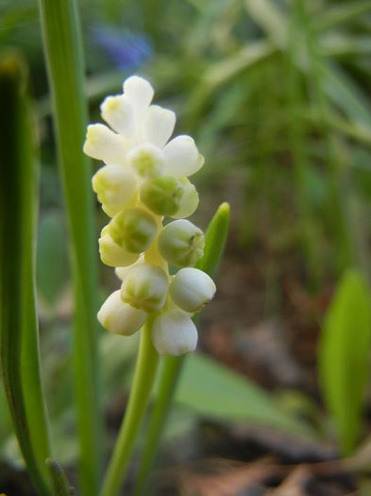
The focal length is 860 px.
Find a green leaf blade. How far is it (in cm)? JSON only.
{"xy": [230, 397], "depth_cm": 15.1}
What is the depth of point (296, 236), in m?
0.27
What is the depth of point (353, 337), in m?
0.15
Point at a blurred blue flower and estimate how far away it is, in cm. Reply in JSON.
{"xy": [123, 46], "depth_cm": 24.8}
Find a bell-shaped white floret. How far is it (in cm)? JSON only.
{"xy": [145, 287], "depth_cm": 7.5}
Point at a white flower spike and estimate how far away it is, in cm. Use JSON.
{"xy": [141, 219], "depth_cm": 7.4}
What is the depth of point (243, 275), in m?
0.26
